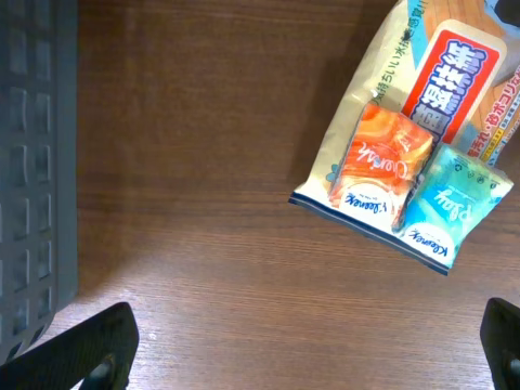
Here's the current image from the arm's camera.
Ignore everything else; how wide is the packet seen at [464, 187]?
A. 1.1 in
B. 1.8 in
B

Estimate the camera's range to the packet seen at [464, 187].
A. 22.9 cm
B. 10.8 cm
A

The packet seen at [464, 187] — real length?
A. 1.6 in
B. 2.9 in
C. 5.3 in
B

